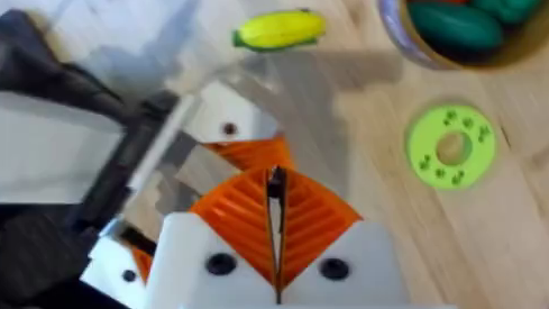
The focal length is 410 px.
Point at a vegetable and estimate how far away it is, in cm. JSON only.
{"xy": [280, 29], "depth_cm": 38.9}
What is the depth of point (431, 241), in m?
0.466
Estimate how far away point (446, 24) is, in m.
0.346
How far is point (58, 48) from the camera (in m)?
0.429
